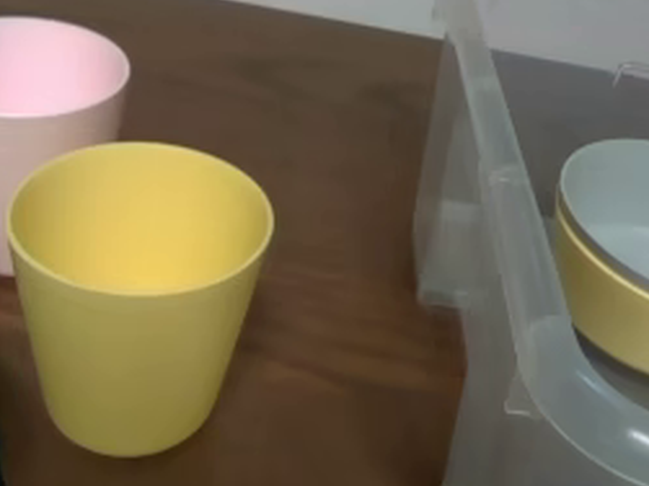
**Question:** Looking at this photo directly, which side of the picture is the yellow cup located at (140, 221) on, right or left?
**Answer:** left

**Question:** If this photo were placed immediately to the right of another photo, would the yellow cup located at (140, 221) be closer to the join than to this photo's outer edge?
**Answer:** yes

